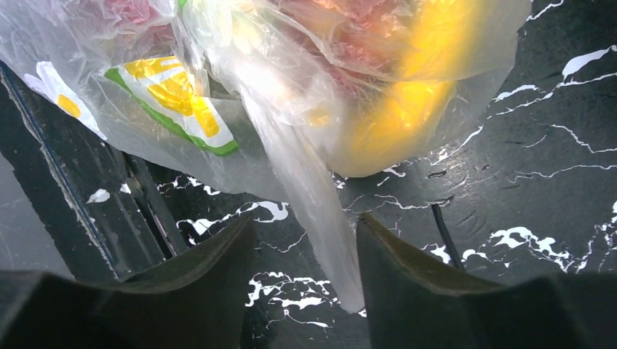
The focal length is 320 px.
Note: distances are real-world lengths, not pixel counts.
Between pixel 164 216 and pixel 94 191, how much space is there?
0.081 m

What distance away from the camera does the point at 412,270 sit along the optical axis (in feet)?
0.263

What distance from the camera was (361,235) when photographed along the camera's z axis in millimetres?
134

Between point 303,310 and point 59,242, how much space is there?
27.2cm

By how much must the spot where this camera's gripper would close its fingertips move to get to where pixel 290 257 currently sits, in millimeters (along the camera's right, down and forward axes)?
(-14, 51, 128)

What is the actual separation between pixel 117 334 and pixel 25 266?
1.403 ft

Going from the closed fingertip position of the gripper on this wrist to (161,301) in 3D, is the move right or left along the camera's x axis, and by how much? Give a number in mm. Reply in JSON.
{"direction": "left", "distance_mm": 25}

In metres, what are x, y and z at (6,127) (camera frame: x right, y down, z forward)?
(-0.308, -0.051, 0.318)

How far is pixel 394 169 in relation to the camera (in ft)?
0.796

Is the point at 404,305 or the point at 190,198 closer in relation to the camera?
the point at 404,305

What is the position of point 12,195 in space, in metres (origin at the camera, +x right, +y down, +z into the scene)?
(-0.319, 0.019, 0.335)

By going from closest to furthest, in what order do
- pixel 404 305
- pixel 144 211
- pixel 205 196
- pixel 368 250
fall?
pixel 404 305, pixel 368 250, pixel 205 196, pixel 144 211

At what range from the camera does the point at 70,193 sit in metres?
0.318

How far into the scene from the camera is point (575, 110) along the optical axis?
20.9 centimetres

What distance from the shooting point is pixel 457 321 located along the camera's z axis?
0.166 feet

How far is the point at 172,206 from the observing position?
0.296 metres

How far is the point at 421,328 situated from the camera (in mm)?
65

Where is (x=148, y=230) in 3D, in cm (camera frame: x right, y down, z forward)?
(-15.9, 5.2, 31.0)

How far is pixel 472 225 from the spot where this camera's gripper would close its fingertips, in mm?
155

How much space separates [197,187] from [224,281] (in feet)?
0.668

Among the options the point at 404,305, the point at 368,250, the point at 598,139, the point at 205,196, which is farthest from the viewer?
the point at 205,196

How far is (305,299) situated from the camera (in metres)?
0.283

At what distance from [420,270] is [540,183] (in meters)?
0.198

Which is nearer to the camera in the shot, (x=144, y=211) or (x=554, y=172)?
(x=554, y=172)

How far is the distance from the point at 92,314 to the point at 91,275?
36.5 centimetres

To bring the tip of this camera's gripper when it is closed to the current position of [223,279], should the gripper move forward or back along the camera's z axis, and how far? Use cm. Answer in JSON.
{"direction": "back", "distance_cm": 5.5}

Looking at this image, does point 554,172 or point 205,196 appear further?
point 205,196
